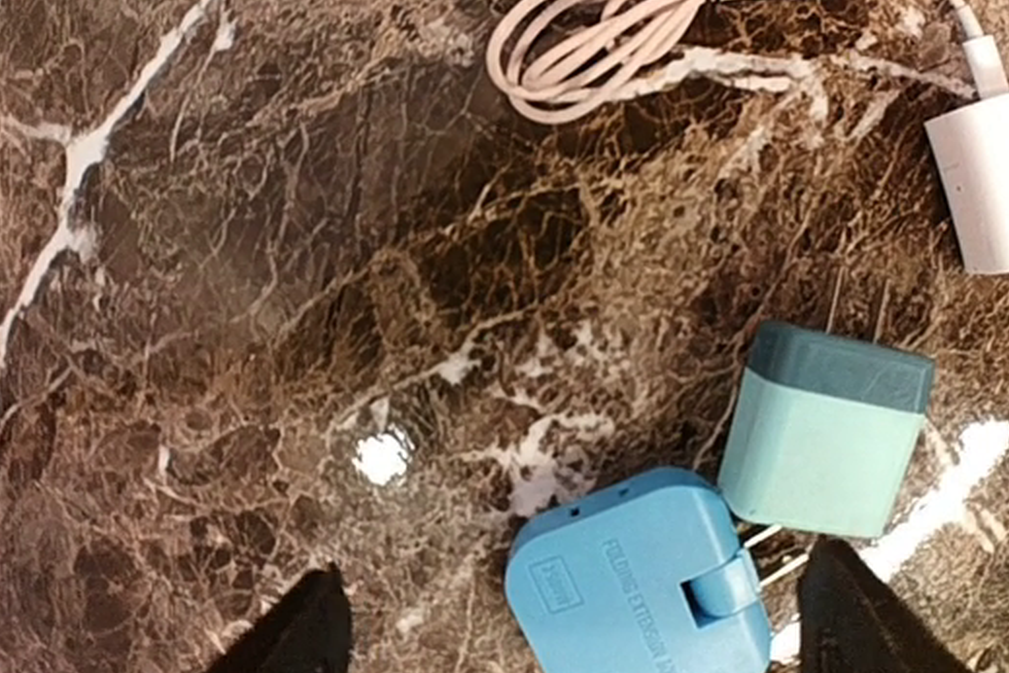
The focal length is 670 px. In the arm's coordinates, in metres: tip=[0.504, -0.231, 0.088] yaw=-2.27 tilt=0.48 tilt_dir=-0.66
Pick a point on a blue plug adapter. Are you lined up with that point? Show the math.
Blue plug adapter: pixel (634, 598)
Spot straight below the gripper: (554, 483)
Gap right in the image ~ 0.019 m
Gap up in the image ~ -0.026 m
Image right, in the arm's axes = (cos(yaw), sin(yaw)) = (cos(-2.27), sin(-2.27)) = (-0.644, -0.765)
Image up, in the arm's axes = (-sin(yaw), cos(yaw)) = (0.765, -0.644)
Move = gap right * image right + gap up * image up = 0.019 * (-0.644, -0.765) + (-0.026) * (0.765, -0.644) = (-0.032, 0.002) m
Target = tip + move = (0.504, -0.231) + (-0.032, 0.002) = (0.472, -0.229) m
Distance to move = sqrt((-0.032)**2 + 0.002**2) = 0.032 m
Lined up (within 0.02 m)? 0.032 >= 0.02, so no
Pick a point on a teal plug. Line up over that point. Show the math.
Teal plug: pixel (829, 417)
Spot straight below the gripper: (554, 483)
Gap right in the image ~ 0.061 m
Gap up in the image ~ 0.020 m
Image right, in the arm's axes = (cos(yaw), sin(yaw)) = (cos(-2.27), sin(-2.27)) = (-0.644, -0.765)
Image up, in the arm's axes = (-sin(yaw), cos(yaw)) = (0.765, -0.644)
Move = gap right * image right + gap up * image up = 0.061 * (-0.644, -0.765) + 0.020 * (0.765, -0.644) = (-0.024, -0.060) m
Target = tip + move = (0.504, -0.231) + (-0.024, -0.060) = (0.480, -0.291) m
Distance to move = sqrt((-0.024)**2 + (-0.060)**2) = 0.065 m
Lined up before moving (within 0.02 m)? 0.065 >= 0.02, so no
